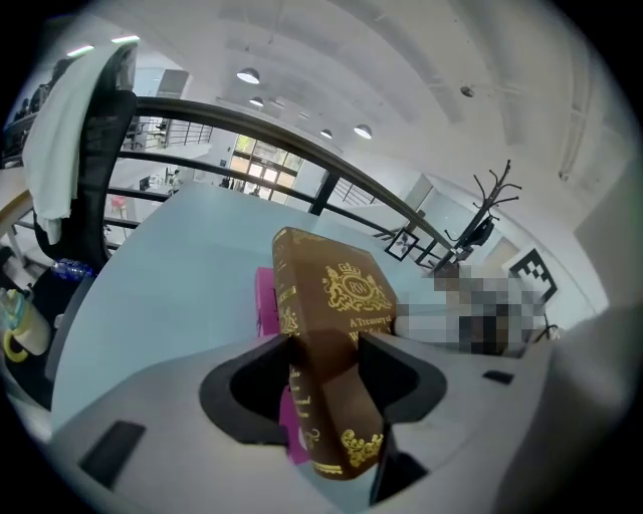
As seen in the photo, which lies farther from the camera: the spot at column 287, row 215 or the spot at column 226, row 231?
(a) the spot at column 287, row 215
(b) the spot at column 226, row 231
(a) the spot at column 287, row 215
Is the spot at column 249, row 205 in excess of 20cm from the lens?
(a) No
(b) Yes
(b) Yes
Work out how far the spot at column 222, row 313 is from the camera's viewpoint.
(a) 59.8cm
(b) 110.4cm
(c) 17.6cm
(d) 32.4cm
(c) 17.6cm
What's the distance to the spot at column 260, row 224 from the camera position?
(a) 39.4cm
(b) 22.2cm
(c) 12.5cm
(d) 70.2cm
(a) 39.4cm
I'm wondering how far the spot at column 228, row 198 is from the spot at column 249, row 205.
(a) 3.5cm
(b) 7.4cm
(b) 7.4cm
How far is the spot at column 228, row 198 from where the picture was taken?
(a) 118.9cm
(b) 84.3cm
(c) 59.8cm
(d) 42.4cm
(d) 42.4cm
